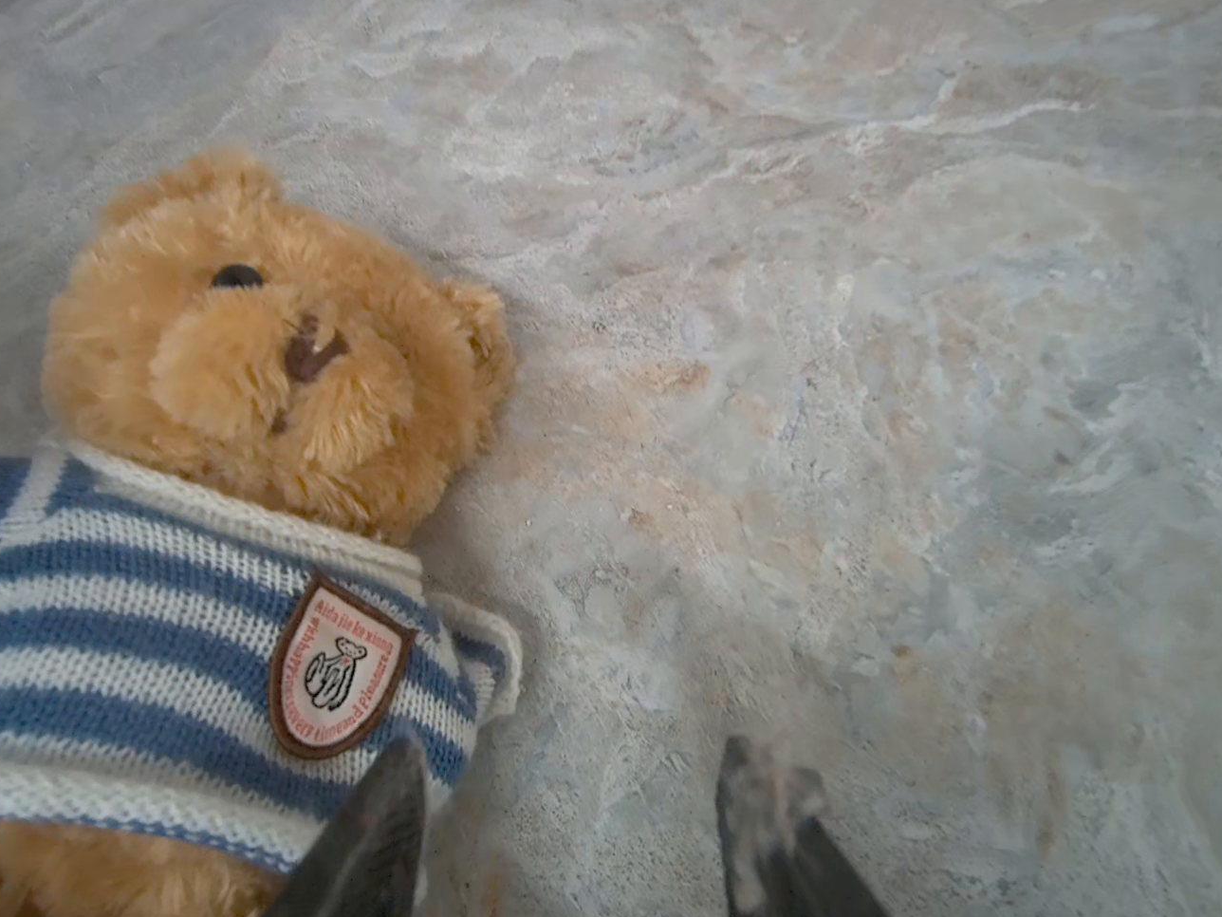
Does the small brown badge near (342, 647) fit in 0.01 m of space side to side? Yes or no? No.
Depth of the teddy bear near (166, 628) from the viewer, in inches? 6 in.
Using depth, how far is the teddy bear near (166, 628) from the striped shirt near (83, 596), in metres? 0.02 m.
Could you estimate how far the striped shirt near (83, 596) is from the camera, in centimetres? 14 cm.
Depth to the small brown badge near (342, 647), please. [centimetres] 16 cm.
